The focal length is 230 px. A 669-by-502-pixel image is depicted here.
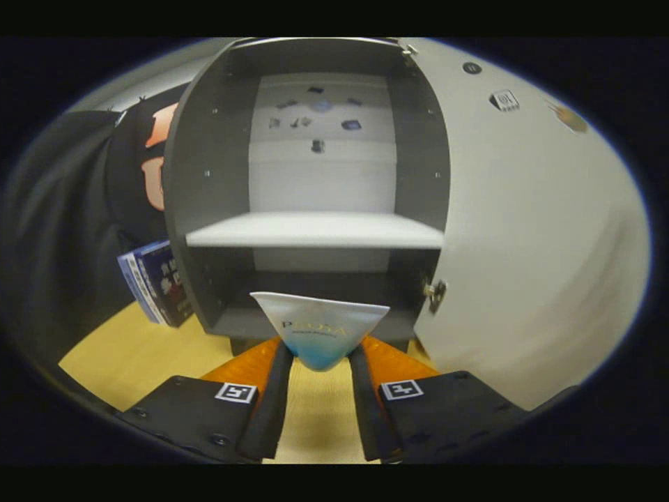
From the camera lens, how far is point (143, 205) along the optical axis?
0.720 metres

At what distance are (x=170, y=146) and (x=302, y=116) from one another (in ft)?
1.239

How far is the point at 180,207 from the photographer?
27.8cm

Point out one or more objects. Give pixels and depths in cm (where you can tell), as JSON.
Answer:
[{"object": "white-and-blue pouch", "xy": [319, 328]}, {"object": "cabinet", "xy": [313, 175], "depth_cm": 54.9}]

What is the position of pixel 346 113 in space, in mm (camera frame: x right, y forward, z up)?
(39, 492, 411)

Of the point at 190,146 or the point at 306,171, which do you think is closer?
the point at 190,146

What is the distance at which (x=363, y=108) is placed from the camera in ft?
1.598

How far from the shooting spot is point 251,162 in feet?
1.718

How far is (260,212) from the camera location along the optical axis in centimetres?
56.0

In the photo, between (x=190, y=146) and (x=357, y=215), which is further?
(x=357, y=215)

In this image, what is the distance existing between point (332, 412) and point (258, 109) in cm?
78.1

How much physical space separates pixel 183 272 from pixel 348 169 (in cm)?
45.8

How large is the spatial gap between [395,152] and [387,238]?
0.349 meters

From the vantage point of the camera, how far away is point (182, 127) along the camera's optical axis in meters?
0.236

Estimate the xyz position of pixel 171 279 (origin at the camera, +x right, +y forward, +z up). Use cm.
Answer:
(-41.2, 47.1, -7.9)

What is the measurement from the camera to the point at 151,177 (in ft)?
2.236

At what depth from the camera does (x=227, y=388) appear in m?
0.074
